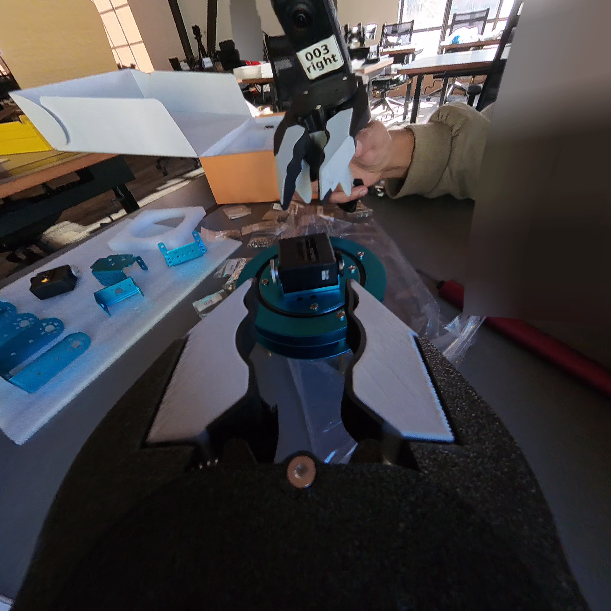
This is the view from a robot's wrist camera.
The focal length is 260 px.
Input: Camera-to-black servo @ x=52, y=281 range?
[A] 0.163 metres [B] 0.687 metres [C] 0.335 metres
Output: C
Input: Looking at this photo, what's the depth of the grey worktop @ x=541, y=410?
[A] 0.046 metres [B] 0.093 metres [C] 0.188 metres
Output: C
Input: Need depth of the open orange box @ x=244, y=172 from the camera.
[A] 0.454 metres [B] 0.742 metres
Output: A
